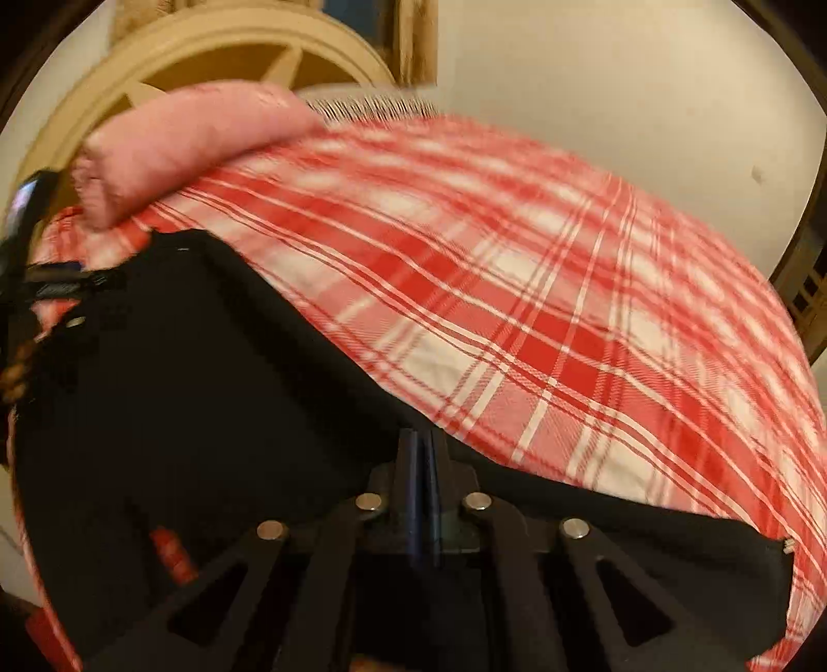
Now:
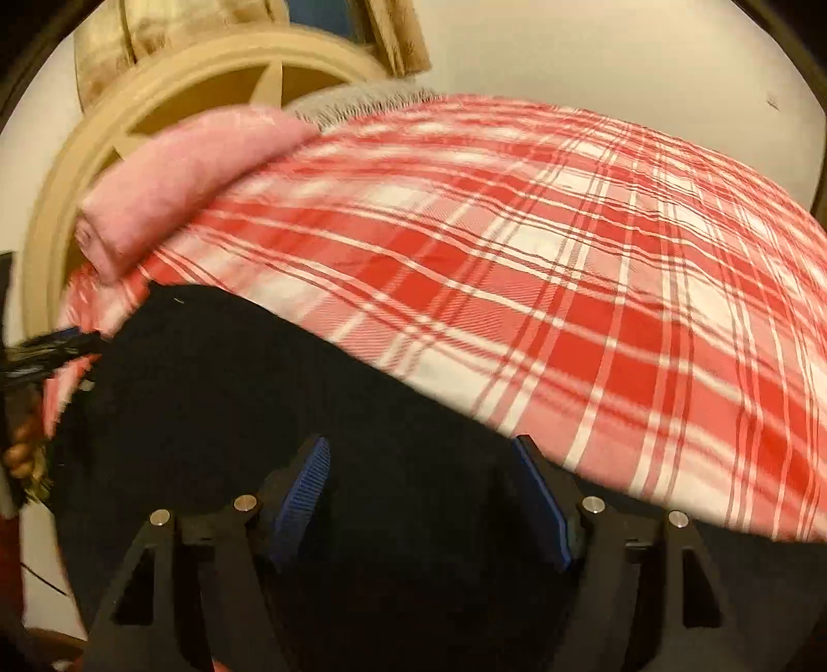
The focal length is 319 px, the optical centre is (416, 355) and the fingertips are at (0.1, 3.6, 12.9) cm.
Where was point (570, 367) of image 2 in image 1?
[534, 361]
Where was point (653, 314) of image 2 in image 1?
[599, 334]
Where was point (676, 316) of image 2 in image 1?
[618, 338]
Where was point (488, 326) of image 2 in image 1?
[473, 323]
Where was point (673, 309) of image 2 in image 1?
[616, 333]
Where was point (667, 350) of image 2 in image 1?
[607, 360]
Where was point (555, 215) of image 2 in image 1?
[532, 246]
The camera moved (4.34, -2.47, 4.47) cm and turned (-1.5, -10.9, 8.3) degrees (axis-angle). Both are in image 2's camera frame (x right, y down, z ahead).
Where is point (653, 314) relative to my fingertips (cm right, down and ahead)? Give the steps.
Same point in image 1: (599, 334)
Lens distortion: too large to triangulate
Depth ≈ 17.3 cm
Right of the camera ≈ 16.2 cm
Down from the camera ≈ -2.9 cm
Offset = (right, down, depth) - fingertips = (16.2, -2.9, 17.3) - (0.1, 3.6, 12.9) = (16.1, -6.5, 4.4) cm
Would closing now pinch that exact spot? no
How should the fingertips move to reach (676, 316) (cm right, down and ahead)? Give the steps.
Same point in image 1: (618, 338)
Lens distortion: too large to triangulate
Depth ≈ 16.5 cm
Right of the camera ≈ 18.1 cm
Down from the camera ≈ -2.7 cm
Offset = (right, down, depth) - fingertips = (18.1, -2.7, 16.5) - (0.1, 3.6, 12.9) = (18.0, -6.3, 3.6) cm
Would closing now pinch that exact spot? no
